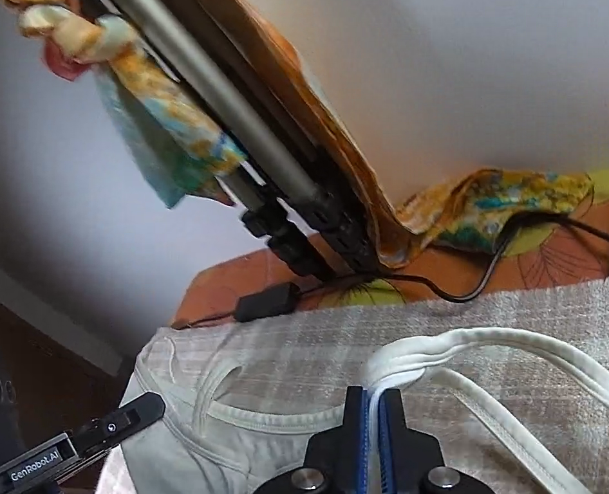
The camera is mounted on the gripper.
Of the point at [395, 124] and the point at [355, 448], which is a longer way from the camera?
The point at [395, 124].

If I'm looking through this camera, how far away is the point at [500, 427]?
13.2 centimeters.

Estimate, in the real 3D scene, the distance from the point at [355, 448] to the point at [101, 127].
34.8 centimeters.

How much farther into the scene does the point at [101, 127] lie than the point at [333, 87]?
9.7 centimeters.

distance from camera to the point at [364, 289]?
26.0 centimeters.

What distance is the point at [574, 321] from the camera at?
14.6 centimeters.

